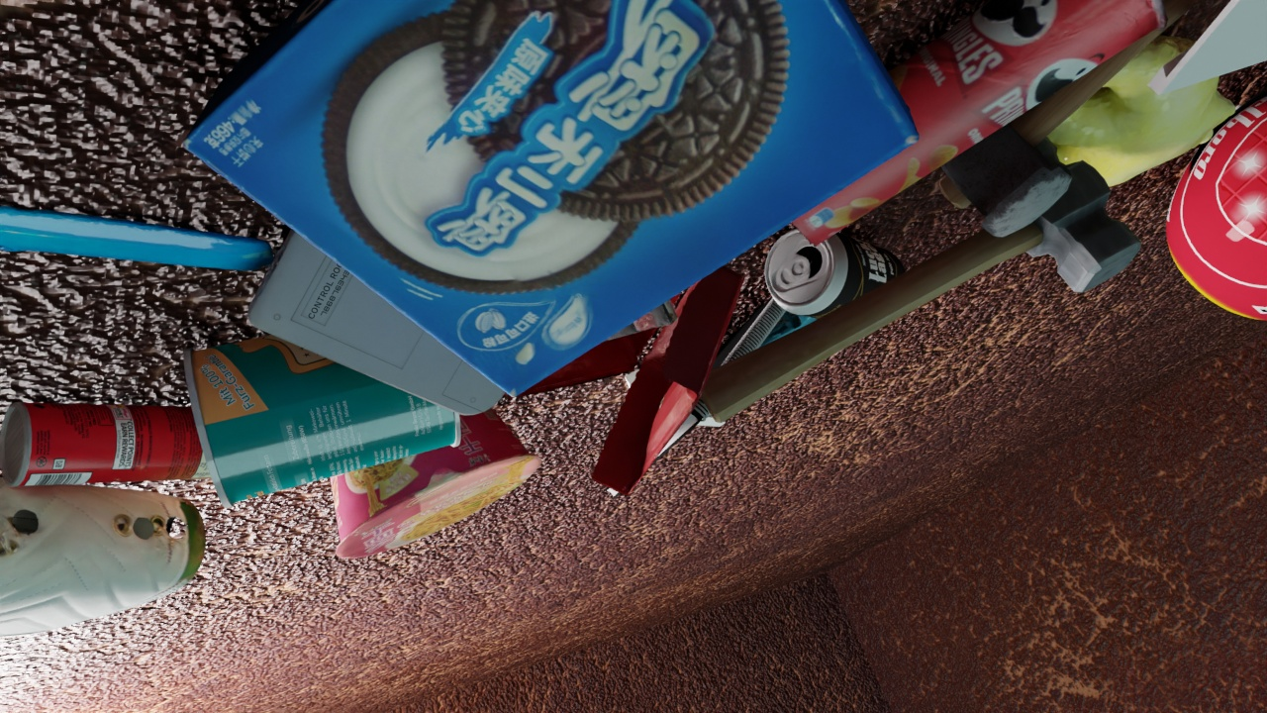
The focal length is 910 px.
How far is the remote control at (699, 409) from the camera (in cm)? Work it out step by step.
Opposite edges: (624, 374), (723, 424)
Physical span across the view ~ 10.9 cm
Apparent span = sqrt((723 - 624)**2 + (424 - 374)**2) = 111 px
Depth = focal length * physical span / apparent span = 910 * 10.9 / 111 = 89.4 cm
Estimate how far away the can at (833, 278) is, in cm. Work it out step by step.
Opposite edges: (763, 268), (904, 268)
Physical span across the view ~ 11.6 cm
Apparent span = 904 - 763 = 141 px
Depth = focal length * physical span / apparent span = 910 * 11.6 / 141 = 74.9 cm
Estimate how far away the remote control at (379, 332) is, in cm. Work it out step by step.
Opposite edges: (277, 253), (493, 407)
Physical span across the view ~ 15.1 cm
Apparent span = sqrt((493 - 277)**2 + (407 - 253)**2) = 265 px
Depth = focal length * physical span / apparent span = 910 * 15.1 / 265 = 51.9 cm
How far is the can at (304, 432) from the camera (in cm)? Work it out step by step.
Opposite edges: (212, 479), (456, 412)
Physical span across the view ~ 16.0 cm
Apparent span = sqrt((456 - 212)**2 + (479 - 412)**2) = 253 px
Depth = focal length * physical span / apparent span = 910 * 16.0 / 253 = 57.5 cm
